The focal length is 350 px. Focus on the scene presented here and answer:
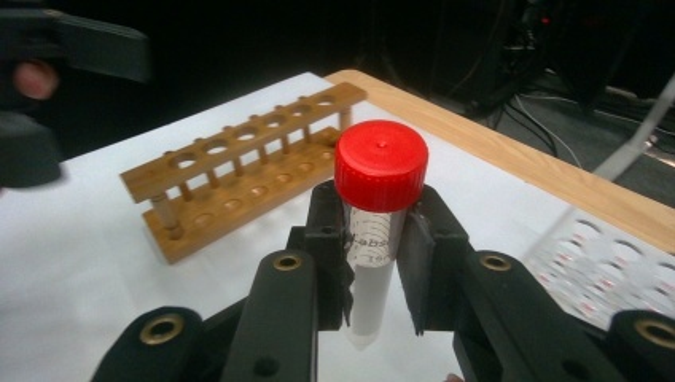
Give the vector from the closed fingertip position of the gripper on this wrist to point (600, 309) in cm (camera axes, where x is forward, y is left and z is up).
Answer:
(8.1, -14.0, -6.1)

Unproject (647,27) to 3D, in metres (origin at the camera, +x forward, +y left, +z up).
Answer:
(1.576, -1.418, 0.743)

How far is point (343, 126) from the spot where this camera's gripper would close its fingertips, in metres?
0.289

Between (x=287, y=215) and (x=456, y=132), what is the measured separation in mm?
278

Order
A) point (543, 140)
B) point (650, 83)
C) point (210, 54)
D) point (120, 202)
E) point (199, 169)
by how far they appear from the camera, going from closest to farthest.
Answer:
point (199, 169)
point (120, 202)
point (210, 54)
point (543, 140)
point (650, 83)

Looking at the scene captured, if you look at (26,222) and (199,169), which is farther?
(26,222)

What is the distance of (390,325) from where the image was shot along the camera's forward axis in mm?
261

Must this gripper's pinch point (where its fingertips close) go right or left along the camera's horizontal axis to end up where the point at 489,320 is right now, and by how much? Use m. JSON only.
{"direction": "right", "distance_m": 0.017}

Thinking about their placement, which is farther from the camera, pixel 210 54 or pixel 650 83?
pixel 650 83

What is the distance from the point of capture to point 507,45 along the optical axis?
1.498 meters

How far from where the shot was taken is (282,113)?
1.091 feet

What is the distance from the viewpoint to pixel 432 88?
5.158 feet

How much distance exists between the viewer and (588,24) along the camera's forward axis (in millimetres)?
1484

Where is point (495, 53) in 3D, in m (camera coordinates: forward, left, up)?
(1.392, -0.643, 0.554)

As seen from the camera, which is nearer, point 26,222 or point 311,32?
point 26,222

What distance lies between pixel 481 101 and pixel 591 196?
4.376ft

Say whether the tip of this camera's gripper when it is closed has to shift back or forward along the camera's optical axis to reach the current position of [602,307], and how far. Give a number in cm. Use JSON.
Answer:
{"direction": "forward", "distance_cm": 8.2}

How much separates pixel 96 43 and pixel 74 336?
0.221 m

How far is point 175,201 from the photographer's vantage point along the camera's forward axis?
1.145ft

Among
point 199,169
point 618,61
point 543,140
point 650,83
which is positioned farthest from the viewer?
point 650,83

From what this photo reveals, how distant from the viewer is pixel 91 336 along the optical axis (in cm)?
26.3

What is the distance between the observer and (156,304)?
281 millimetres

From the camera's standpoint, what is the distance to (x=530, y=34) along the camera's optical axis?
1663 mm

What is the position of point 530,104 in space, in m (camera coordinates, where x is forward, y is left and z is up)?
(1.726, -0.973, 0.432)

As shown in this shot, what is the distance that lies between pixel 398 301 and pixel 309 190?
158mm

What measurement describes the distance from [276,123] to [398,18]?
4.374 ft

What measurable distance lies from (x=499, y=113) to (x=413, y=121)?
53.46 inches
